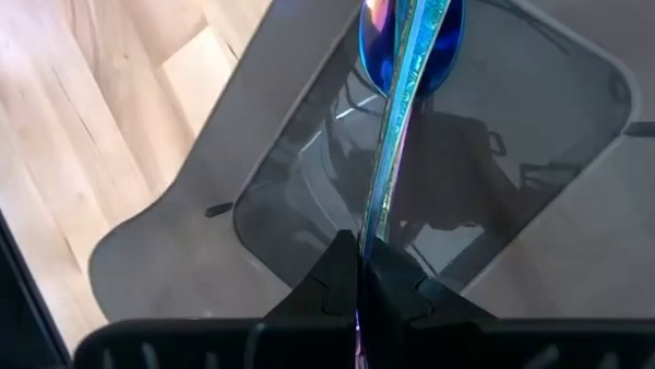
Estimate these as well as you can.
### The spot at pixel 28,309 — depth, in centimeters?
28.9 centimeters

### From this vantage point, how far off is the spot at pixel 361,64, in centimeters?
15.8 centimeters

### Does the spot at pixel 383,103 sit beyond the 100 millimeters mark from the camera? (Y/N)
Y

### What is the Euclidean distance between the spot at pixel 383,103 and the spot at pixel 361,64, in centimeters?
2.3 centimeters

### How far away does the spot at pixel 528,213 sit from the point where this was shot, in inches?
6.2 inches

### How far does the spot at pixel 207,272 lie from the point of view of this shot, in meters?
0.217 meters

